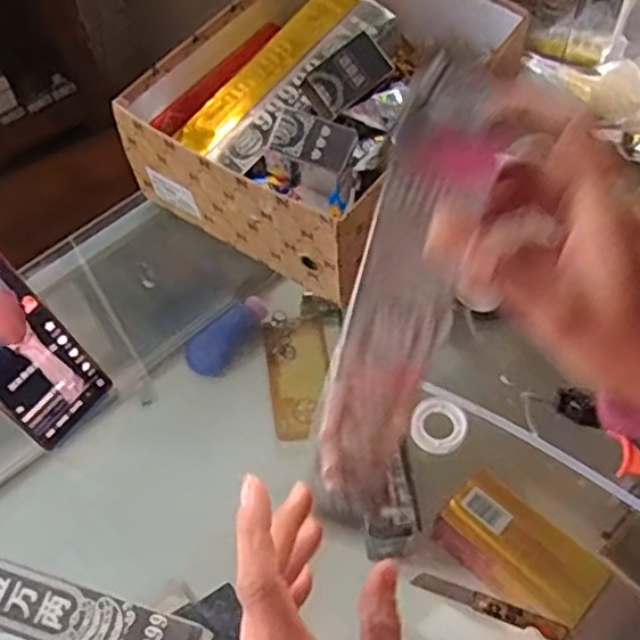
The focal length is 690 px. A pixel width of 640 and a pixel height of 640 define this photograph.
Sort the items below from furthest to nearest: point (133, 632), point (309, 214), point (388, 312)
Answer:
point (309, 214) > point (133, 632) > point (388, 312)

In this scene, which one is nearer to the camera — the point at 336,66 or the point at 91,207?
the point at 336,66

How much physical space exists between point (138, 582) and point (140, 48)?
1.328 m

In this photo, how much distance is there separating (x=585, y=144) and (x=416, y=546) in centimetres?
51.0

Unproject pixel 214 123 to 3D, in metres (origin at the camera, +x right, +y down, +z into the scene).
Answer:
(-0.093, -0.173, 0.607)

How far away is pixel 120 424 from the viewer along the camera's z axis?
2.583 feet

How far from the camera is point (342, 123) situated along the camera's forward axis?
0.564 metres

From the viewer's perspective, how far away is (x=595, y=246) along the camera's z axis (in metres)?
0.266

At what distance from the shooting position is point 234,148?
1.955 feet

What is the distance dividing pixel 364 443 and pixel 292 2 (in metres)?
0.508

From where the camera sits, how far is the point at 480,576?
0.675m

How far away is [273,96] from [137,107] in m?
0.122

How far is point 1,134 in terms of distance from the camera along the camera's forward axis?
4.401ft

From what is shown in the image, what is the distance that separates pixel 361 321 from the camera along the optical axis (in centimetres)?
31.4

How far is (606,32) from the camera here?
0.738m

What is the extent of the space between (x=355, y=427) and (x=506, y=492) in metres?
0.362

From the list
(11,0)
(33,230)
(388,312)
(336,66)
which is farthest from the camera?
(33,230)

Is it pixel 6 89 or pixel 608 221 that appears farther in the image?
pixel 6 89

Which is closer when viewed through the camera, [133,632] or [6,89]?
[133,632]

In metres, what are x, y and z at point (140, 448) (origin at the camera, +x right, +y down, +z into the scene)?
(-0.209, 0.150, 0.798)

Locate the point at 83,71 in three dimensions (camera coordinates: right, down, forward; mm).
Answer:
(-467, -490, 1354)

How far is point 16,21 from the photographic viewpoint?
1.243 metres

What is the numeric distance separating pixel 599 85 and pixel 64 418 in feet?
1.851
